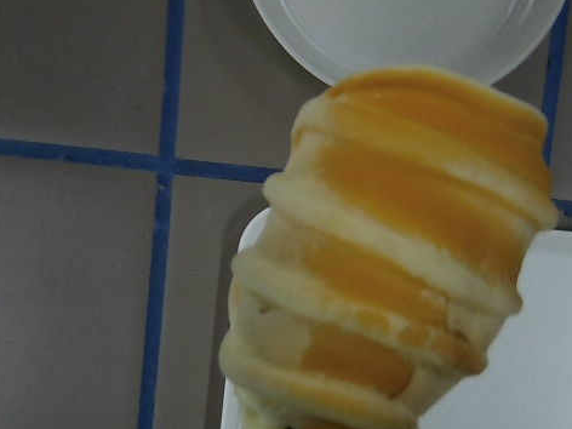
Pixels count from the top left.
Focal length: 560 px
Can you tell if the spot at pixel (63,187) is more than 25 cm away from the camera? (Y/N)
Y
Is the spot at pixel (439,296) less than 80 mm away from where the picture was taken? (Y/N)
N
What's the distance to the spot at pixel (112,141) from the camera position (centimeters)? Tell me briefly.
The spot at pixel (112,141) has a depth from the camera of 35 cm.
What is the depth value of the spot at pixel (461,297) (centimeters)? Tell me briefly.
The camera sees the spot at pixel (461,297) at a depth of 12 cm.
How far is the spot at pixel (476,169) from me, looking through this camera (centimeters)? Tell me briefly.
The depth of the spot at pixel (476,169) is 12 cm.
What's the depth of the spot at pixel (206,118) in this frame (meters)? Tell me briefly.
The distance from the camera to the spot at pixel (206,118) is 0.35 m.
